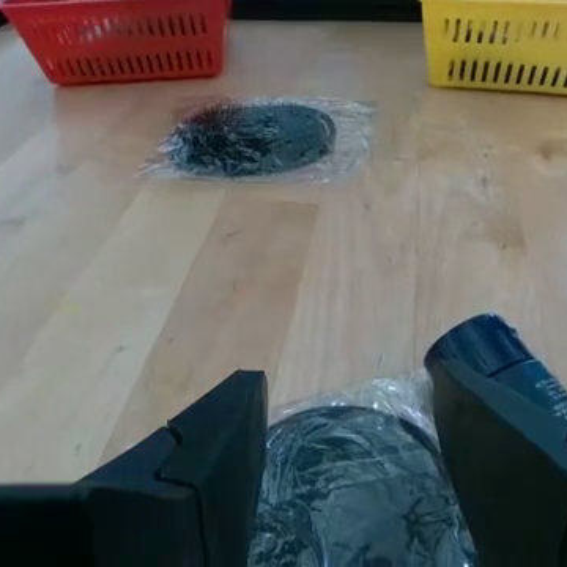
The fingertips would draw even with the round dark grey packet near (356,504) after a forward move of 13 mm.
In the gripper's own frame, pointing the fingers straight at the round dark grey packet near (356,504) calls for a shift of 5 mm to the right and 46 mm down.
